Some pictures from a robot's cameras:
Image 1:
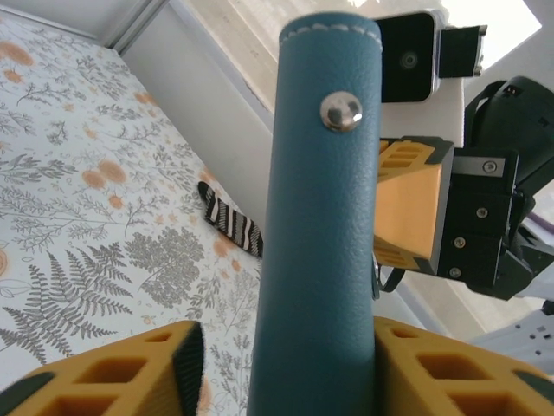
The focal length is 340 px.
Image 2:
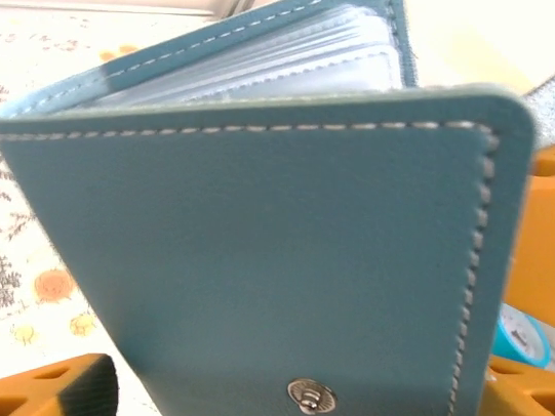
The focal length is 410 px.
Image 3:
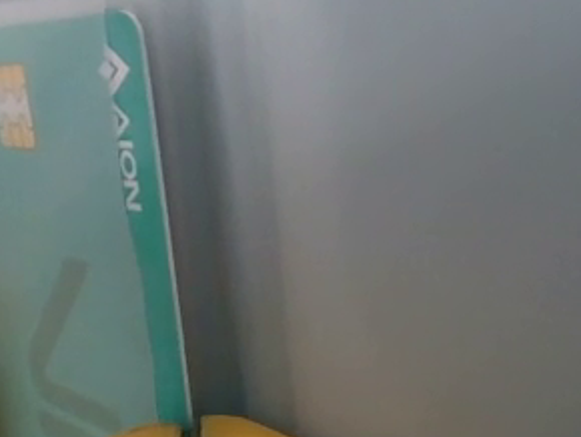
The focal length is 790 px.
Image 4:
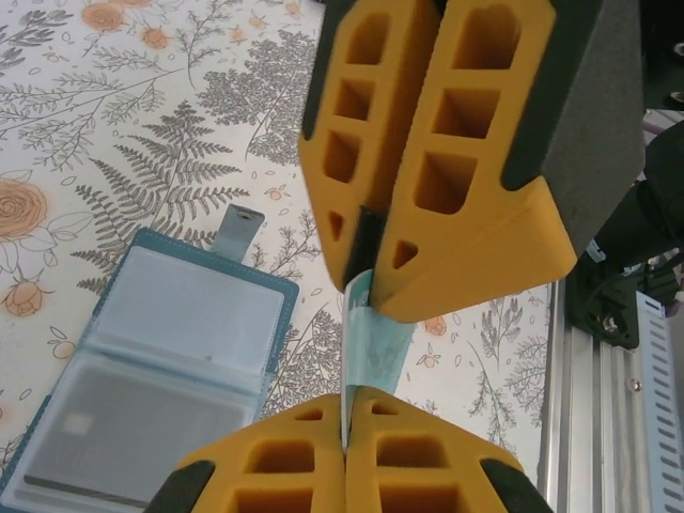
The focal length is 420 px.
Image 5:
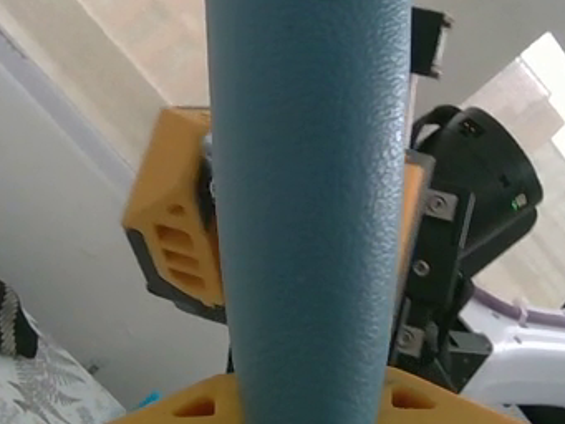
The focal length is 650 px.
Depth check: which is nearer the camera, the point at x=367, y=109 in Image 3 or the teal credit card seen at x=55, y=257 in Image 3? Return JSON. {"result": "point at x=367, y=109 in Image 3"}
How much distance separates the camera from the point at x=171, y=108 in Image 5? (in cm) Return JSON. {"result_cm": 16.1}
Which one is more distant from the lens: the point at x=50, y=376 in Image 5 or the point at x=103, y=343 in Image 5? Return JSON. {"result": "point at x=103, y=343 in Image 5"}
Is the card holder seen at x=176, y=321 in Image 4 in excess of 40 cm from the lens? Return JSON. {"result": false}
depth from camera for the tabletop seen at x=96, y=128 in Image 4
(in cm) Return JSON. {"result_cm": 27.8}
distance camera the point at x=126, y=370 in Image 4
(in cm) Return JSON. {"result_cm": 21.5}
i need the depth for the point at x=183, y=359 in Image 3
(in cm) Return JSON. {"result_cm": 9.5}
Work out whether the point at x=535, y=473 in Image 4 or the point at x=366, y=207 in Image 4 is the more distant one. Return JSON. {"result": "point at x=535, y=473 in Image 4"}
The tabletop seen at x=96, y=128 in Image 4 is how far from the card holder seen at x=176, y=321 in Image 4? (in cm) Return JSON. {"result_cm": 14.7}
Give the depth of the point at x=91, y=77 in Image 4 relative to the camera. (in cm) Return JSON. {"result_cm": 29.3}
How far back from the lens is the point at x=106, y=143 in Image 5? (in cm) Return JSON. {"result_cm": 76.1}
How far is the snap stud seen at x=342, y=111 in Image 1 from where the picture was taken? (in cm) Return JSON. {"result_cm": 6.5}
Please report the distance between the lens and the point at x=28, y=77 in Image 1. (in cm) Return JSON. {"result_cm": 45.0}
